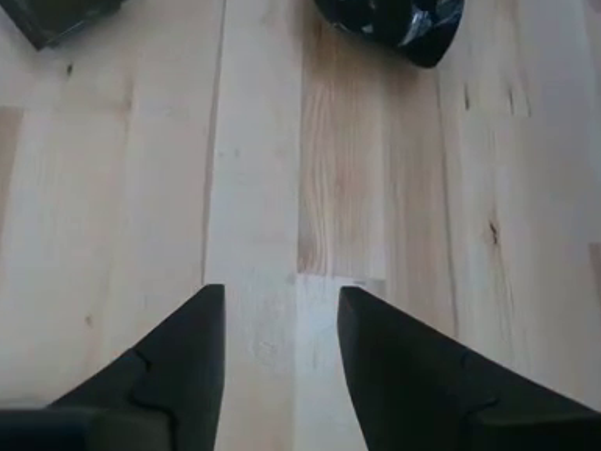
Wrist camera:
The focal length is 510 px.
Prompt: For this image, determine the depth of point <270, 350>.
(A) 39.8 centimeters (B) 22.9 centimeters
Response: B

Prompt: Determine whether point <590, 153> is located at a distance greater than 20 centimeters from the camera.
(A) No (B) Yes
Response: B

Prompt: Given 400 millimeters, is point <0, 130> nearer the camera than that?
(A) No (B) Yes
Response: B

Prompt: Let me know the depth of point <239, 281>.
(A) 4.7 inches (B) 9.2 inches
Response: B

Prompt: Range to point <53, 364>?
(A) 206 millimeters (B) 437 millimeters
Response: A

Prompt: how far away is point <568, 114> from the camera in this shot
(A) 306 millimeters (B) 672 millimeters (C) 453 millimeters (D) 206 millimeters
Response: A

